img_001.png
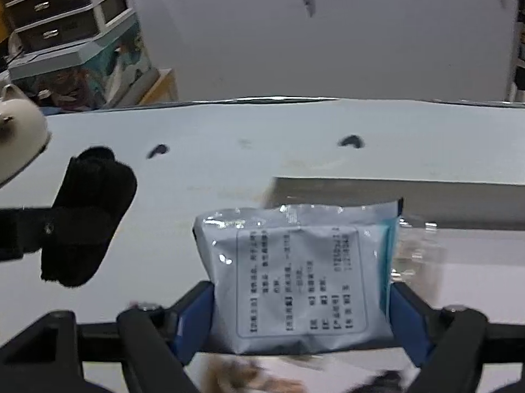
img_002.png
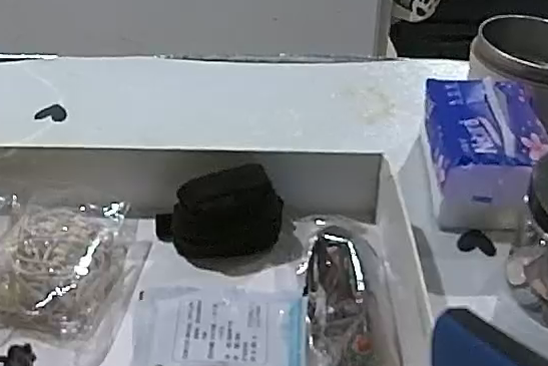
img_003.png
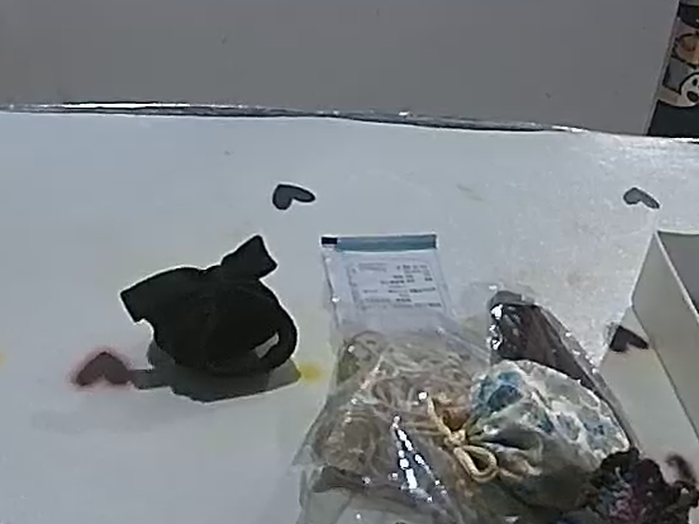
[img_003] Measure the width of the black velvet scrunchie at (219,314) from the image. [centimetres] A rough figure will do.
7
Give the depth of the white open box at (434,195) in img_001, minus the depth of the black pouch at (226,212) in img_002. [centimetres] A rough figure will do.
-9
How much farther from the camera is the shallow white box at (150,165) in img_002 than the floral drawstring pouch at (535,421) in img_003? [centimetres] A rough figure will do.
14
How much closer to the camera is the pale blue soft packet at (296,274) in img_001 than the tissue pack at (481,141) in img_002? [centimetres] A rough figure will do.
33
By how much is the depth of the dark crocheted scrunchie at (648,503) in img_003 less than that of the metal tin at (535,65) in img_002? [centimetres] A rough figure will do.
22
